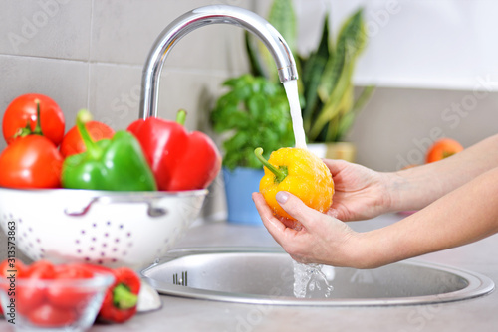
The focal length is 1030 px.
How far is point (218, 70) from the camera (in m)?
1.797
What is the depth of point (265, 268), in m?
1.393
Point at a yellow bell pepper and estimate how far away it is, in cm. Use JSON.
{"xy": [296, 179], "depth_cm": 115.6}
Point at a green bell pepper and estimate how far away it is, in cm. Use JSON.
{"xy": [109, 164], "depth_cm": 88.2}
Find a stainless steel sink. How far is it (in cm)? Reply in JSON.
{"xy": [279, 280], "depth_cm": 139.6}
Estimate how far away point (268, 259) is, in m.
1.393
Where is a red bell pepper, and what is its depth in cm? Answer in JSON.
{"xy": [177, 153], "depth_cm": 95.0}
